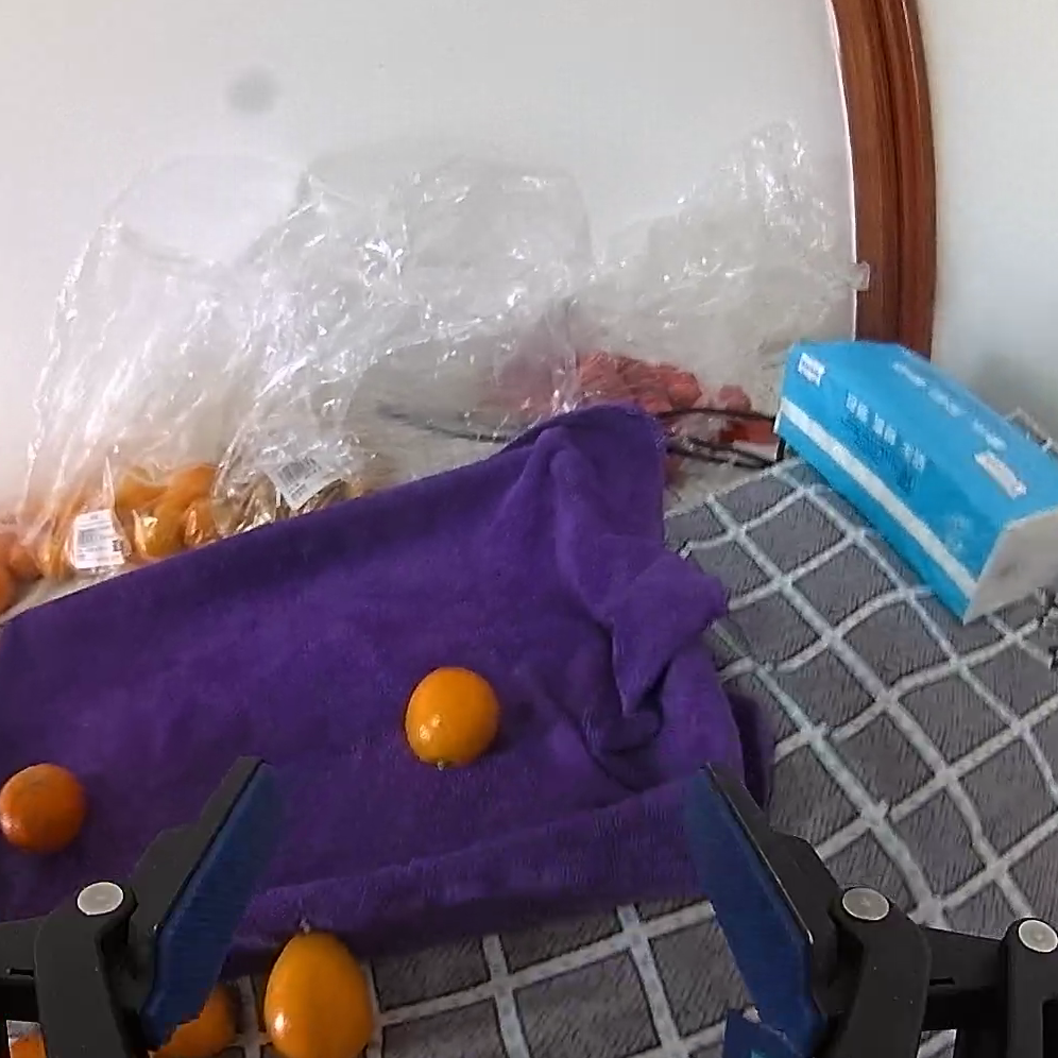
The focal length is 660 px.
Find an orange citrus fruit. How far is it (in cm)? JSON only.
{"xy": [449, 711], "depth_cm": 22.0}
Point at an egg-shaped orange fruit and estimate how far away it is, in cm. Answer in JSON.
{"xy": [320, 1018], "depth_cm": 15.0}
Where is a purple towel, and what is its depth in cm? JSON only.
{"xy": [285, 644], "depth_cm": 29.9}
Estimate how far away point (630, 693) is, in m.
0.22
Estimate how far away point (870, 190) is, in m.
0.39
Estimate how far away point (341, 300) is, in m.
0.31
